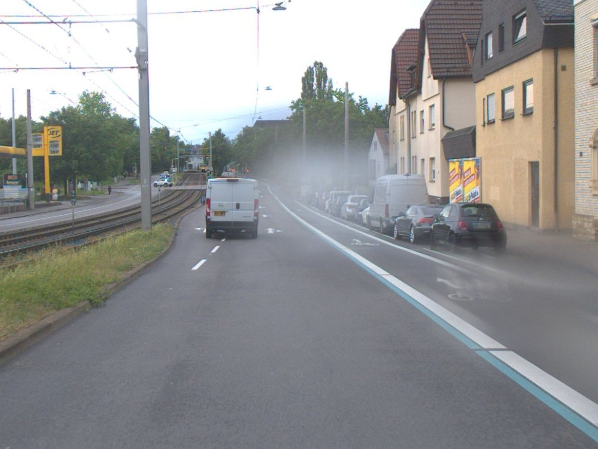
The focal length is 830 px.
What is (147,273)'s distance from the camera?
17.0 metres

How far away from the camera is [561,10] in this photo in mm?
31416

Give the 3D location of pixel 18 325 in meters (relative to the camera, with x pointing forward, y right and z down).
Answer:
(9.01, -3.08, 1.06)

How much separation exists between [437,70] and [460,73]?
133 centimetres

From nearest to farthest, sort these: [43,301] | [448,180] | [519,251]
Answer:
[43,301] → [519,251] → [448,180]

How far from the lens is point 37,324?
928 cm

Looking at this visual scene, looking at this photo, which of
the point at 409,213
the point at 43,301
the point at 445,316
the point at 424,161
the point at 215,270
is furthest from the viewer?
the point at 424,161

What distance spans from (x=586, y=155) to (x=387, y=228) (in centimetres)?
1133

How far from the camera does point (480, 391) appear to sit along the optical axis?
696 cm

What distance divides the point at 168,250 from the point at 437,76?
30508mm

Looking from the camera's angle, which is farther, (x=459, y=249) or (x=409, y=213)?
(x=409, y=213)

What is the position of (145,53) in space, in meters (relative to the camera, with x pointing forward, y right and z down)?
(28.36, -5.31, -5.62)

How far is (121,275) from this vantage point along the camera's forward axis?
15294 millimetres

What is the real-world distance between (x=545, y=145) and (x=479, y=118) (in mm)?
11258

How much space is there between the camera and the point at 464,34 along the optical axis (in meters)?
51.6

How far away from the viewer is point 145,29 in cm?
2823

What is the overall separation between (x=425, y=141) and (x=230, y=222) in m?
27.5

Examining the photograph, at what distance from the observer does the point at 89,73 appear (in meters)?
28.5

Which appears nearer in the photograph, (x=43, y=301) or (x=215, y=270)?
(x=43, y=301)

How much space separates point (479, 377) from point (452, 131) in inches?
1681

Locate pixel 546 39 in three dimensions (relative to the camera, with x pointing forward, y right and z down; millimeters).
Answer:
(31023, 9191, -6549)

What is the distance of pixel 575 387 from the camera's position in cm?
710
